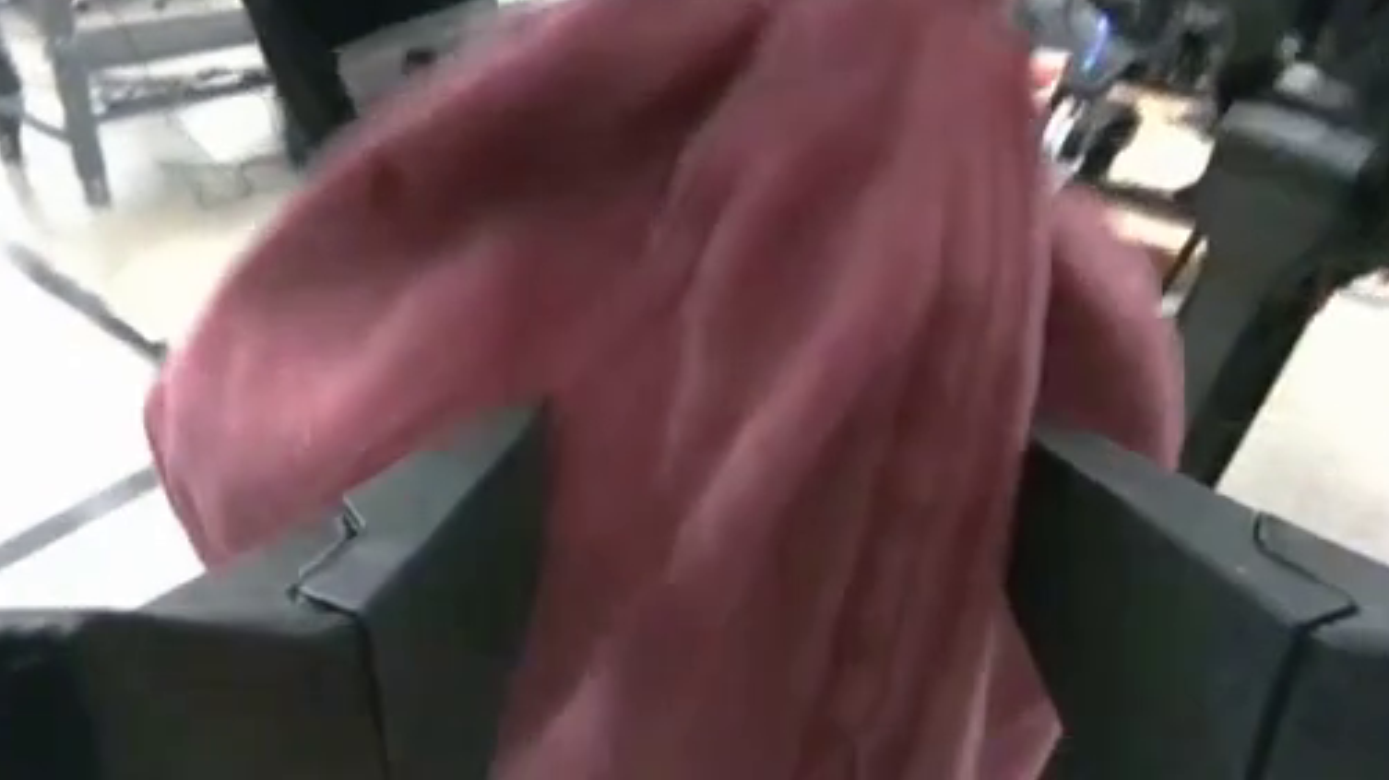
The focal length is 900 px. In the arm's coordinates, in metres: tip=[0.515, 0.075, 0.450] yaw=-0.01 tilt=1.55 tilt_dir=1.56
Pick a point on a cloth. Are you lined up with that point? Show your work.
Cloth: pixel (695, 219)
Going straight down, the gripper lands at: (763, 449)
Offset right in the image ≈ -0.012 m
Offset up in the image ≈ -0.004 m
Image right, in the arm's axes = (cos(yaw), sin(yaw)) = (cos(-0.01), sin(-0.01)) = (1.000, -0.010)
Image up, in the arm's axes = (-sin(yaw), cos(yaw)) = (0.010, 1.000)
Move = offset right * image right + offset up * image up = -0.012 * (1.000, -0.010) + (-0.004) * (0.010, 1.000) = (-0.012, -0.004) m
New position = tip + move = (0.515, 0.075) + (-0.012, -0.004) = (0.503, 0.071) m
Distance to move = sqrt((-0.012)^2 + (-0.004)^2) = 0.013 m
Lined up (within 0.02 m)? 0.013 < 0.02, so yes
